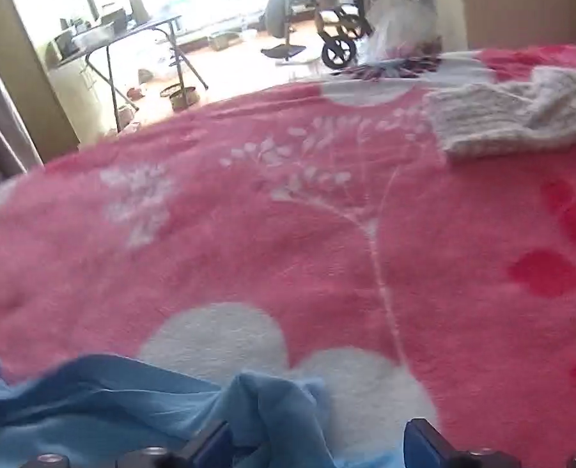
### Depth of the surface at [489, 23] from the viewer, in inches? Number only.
50.8

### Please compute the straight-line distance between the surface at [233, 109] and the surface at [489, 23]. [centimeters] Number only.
113.7

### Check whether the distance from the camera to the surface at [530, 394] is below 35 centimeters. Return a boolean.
True

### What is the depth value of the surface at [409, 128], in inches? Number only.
16.5

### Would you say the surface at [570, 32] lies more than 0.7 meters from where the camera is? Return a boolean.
True

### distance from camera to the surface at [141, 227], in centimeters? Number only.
39.9

